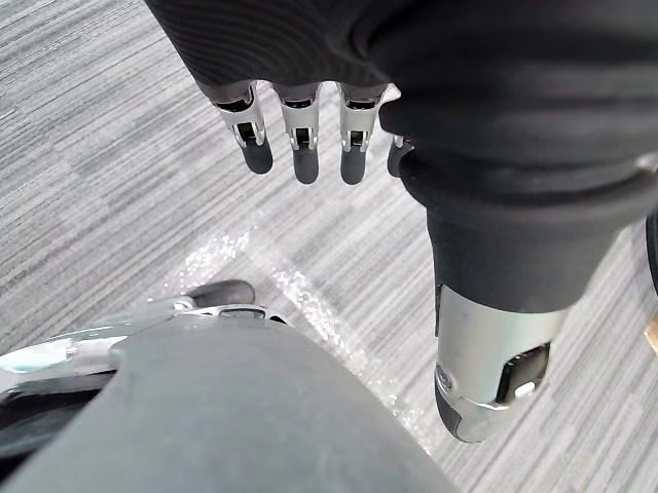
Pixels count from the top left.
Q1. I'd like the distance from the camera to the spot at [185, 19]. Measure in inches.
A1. About 2.8 in

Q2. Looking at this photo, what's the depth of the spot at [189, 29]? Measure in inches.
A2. About 3.0 in

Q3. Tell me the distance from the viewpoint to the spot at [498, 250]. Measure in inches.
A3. About 2.5 in

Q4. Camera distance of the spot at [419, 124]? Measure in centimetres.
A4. About 6.3 cm

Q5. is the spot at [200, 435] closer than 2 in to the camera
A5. Nope

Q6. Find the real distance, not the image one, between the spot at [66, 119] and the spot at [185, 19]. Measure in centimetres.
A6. About 62.4 cm

